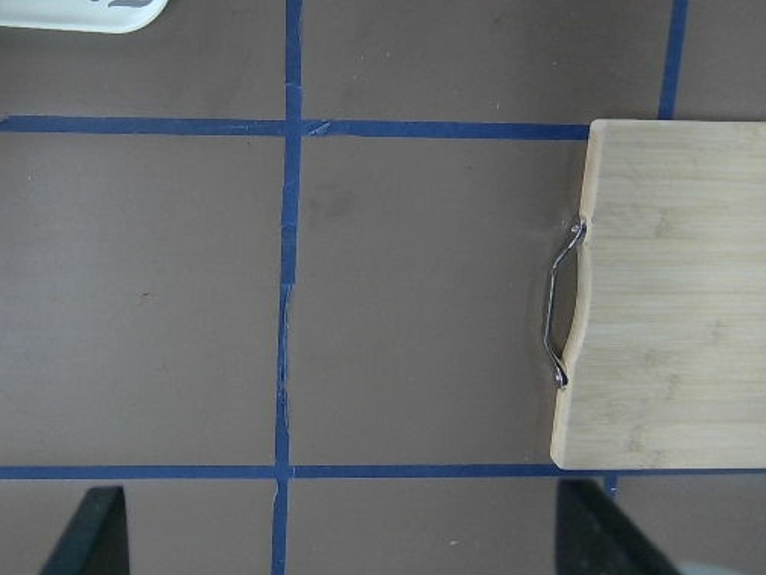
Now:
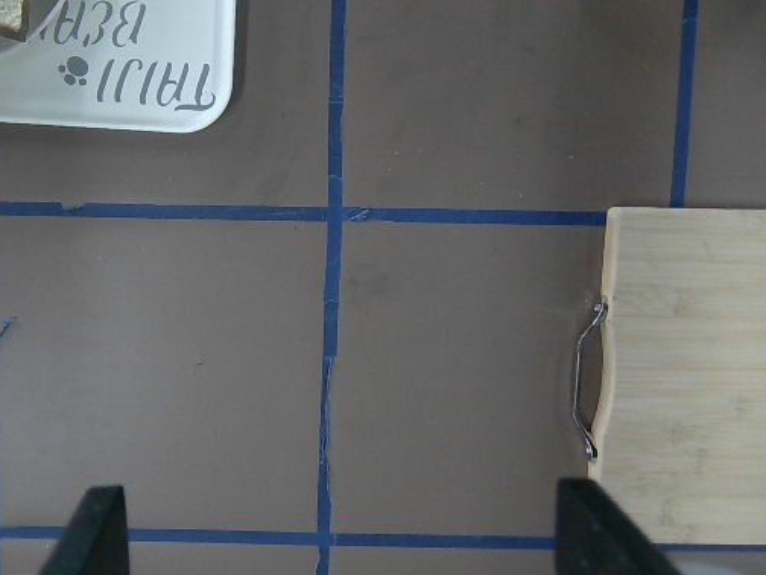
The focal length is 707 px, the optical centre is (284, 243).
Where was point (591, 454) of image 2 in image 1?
[561, 381]
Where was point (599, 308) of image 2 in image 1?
[577, 229]
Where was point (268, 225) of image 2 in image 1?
[218, 141]
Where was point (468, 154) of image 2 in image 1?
[442, 59]
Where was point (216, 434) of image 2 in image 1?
[166, 367]
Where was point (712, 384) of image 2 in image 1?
[690, 308]
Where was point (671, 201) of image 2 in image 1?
[659, 113]
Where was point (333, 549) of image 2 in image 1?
[291, 482]
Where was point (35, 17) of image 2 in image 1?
out of view
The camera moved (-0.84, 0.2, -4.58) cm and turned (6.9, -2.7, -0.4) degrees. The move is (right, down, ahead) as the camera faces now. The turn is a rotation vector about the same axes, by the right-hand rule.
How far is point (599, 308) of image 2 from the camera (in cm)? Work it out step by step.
In image 1: (577, 229)
Lens distortion: small
Without the rotation = (577, 229) rotated by (-6.9, 2.7, 0.4) degrees = (618, 317)
Parallax in x = 618 - 599 = 19 px
Pixels from centre = 618 - 284 = 334 px
Depth = (focal length * move right - pixels from centre * move ahead) / parallax = (707 * (-0.84) - 334 * (-4.58)) / 19 = (-593.88 - (-1529.72)) / 19 = 935.84 / 19 = 49.3 cm
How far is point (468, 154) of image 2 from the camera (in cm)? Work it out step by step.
In image 1: (442, 59)
Lens distortion: small
Without the rotation = (442, 59) rotated by (-6.9, 2.7, 0.4) degrees = (474, 147)
Parallax in y = 147 - 154 = -7 px, too small to triangulate
Depth ~ 48.4 cm
